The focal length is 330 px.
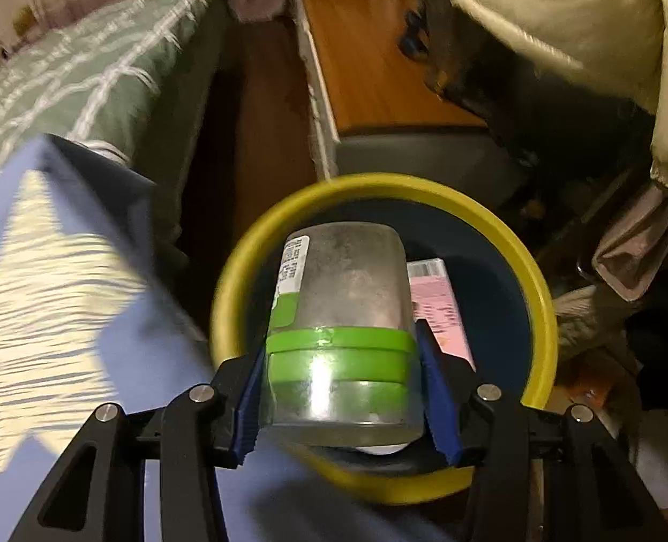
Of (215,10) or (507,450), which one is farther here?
(215,10)

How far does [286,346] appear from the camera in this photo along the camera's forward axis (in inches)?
3.57

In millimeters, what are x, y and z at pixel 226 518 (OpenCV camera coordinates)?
(-46, 107, 106)

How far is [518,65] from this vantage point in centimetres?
28.9

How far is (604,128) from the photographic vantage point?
0.765ft

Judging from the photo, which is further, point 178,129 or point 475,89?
point 178,129

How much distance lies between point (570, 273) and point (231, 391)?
0.520m

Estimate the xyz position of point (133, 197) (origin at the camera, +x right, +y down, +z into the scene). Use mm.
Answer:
(-241, -85, 335)

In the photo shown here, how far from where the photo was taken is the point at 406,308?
0.098 metres

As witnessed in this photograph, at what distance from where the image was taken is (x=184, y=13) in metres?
0.840

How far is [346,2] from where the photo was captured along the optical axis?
81.1 centimetres

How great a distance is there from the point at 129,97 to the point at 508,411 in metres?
0.803

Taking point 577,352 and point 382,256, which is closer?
point 382,256

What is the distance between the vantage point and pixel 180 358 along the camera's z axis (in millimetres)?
146

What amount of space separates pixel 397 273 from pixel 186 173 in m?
0.940

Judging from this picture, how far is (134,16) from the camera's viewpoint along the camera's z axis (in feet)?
2.841

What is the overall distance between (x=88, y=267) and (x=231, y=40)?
2473 mm
